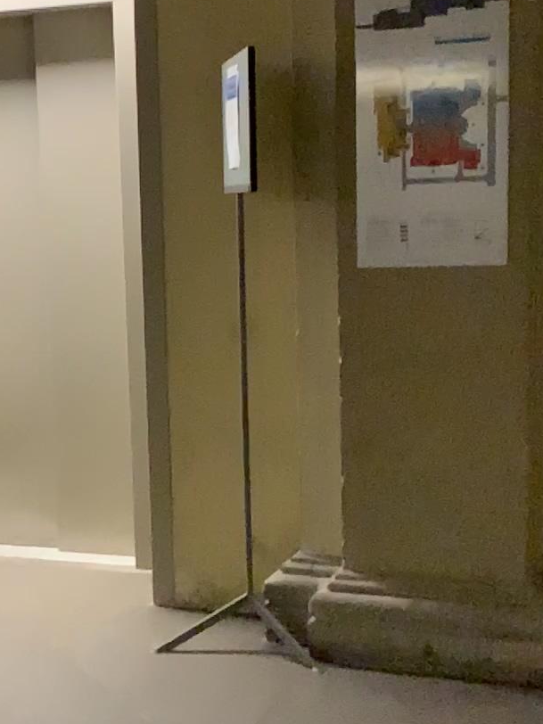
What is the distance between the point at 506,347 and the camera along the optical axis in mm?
4153

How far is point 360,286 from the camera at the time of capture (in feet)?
13.8

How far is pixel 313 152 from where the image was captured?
428cm

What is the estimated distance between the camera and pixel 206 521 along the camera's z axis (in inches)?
187

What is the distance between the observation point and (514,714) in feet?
12.6

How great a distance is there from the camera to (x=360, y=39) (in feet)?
13.4

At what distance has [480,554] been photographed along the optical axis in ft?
13.8

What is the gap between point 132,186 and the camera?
15.5ft

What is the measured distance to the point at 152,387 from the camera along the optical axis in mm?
4795
